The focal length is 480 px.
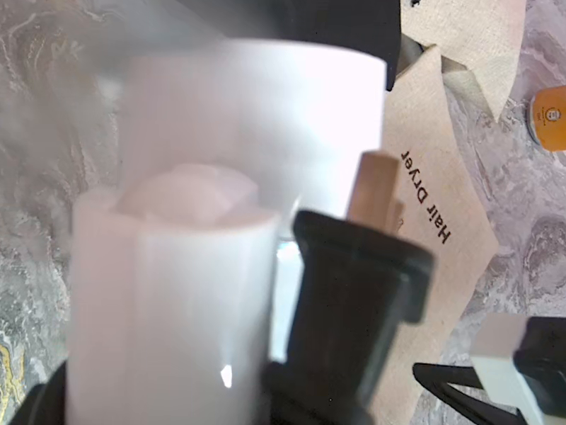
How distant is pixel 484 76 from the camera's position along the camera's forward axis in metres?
0.457

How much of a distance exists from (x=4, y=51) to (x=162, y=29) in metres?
0.102

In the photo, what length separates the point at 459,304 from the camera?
50.5 cm

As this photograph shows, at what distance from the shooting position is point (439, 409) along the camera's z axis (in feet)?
1.570

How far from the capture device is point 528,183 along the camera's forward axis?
602mm

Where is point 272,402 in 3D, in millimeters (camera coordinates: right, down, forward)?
(-3, 24, 72)

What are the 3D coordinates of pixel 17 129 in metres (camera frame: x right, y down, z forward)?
(-0.141, -0.040, 0.227)

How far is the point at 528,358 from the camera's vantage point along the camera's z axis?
0.824ft

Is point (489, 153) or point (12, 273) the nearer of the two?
point (12, 273)

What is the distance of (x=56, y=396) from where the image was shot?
8.2 centimetres

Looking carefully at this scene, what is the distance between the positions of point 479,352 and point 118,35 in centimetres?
24.3

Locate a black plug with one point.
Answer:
(350, 283)

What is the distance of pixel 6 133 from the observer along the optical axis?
0.224 meters

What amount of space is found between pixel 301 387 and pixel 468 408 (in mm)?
338

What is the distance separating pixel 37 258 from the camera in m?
0.238

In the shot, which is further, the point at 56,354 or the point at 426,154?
the point at 426,154
